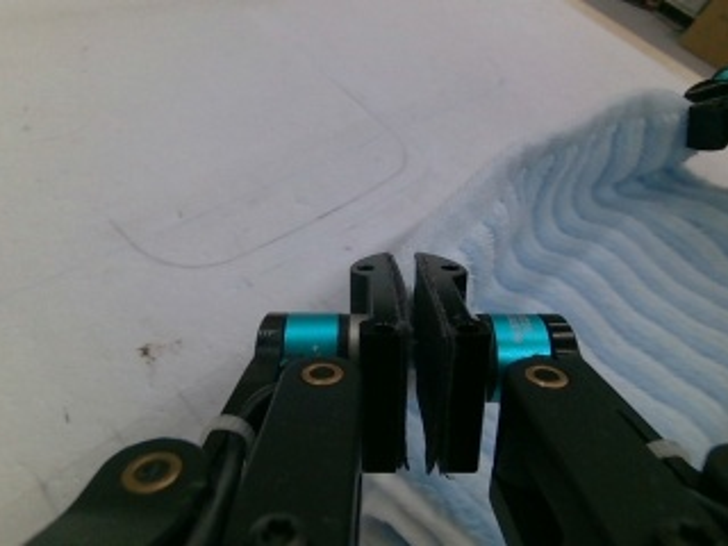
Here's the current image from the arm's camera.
How far off is point (656, 383) from whoever took this picture?

~19.7 centimeters

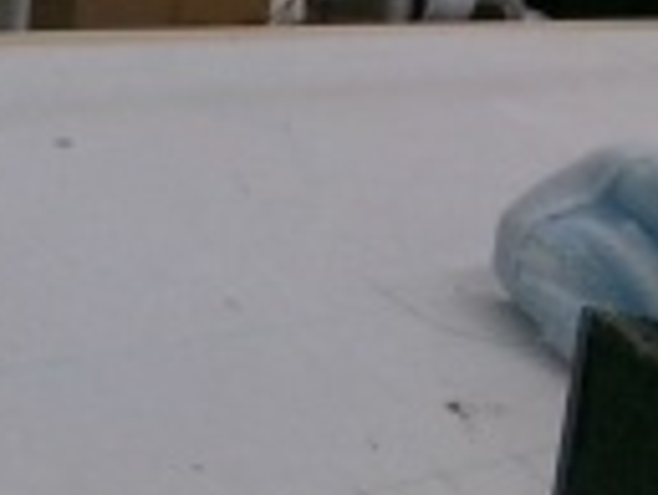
How far off is point (369, 79) from whoever took this picture?

~45.9 centimeters

